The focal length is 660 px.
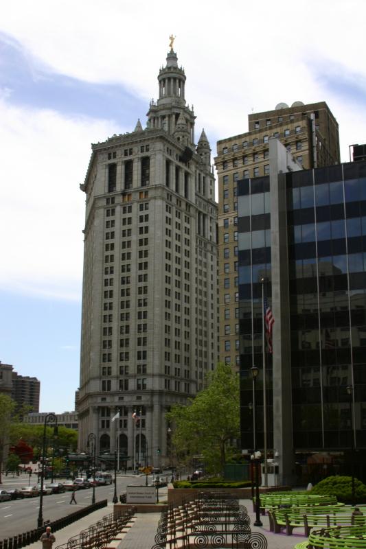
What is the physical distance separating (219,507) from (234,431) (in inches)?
1481

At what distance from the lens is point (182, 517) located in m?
32.6

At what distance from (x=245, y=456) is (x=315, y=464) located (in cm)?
1057

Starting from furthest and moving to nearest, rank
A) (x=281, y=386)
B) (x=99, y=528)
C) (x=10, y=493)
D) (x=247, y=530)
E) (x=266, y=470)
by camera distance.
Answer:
(x=10, y=493) > (x=281, y=386) > (x=266, y=470) > (x=99, y=528) > (x=247, y=530)

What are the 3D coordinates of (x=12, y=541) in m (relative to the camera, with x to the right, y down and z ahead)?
(-7.79, 12.16, 30.17)

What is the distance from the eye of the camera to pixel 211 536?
2566cm

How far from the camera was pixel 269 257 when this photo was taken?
64.7 m

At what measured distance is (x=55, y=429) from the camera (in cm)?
5319

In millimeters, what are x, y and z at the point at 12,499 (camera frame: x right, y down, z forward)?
(-19137, 25349, 74375)

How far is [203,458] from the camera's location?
7756cm

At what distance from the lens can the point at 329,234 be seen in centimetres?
6188

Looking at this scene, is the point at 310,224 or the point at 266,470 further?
the point at 310,224

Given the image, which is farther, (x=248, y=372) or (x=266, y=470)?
(x=248, y=372)

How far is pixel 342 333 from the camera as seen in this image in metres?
59.8

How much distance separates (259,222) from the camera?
65.9 meters

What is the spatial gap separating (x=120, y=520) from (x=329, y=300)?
3066 centimetres

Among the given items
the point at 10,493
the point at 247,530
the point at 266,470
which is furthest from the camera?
the point at 10,493

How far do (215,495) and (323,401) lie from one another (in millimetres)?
17936

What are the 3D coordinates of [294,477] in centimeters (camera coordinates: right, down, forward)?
(998, 1821, 5941)

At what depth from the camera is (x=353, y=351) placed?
194ft

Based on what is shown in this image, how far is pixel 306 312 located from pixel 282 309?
2.25 m

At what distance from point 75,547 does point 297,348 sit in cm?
3735
